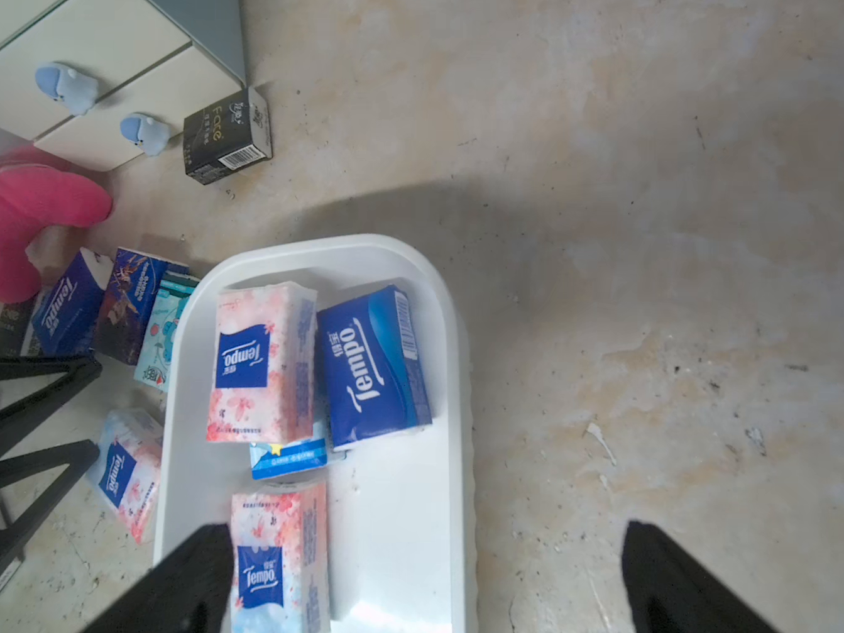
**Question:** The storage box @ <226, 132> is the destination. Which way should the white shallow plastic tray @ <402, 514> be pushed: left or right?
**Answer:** left

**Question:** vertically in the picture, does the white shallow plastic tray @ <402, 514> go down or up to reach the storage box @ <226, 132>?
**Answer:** up

